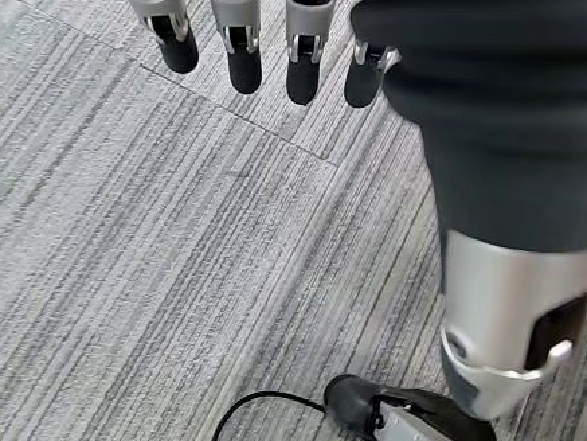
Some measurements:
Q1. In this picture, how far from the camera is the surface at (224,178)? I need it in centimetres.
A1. around 54.4 centimetres

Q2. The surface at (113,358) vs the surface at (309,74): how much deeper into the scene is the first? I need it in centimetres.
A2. around 32.0 centimetres

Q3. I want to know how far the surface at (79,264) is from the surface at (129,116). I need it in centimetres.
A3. around 20.6 centimetres

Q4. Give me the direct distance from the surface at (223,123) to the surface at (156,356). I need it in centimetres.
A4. around 30.9 centimetres

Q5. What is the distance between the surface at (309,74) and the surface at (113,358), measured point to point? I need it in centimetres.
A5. around 44.7 centimetres

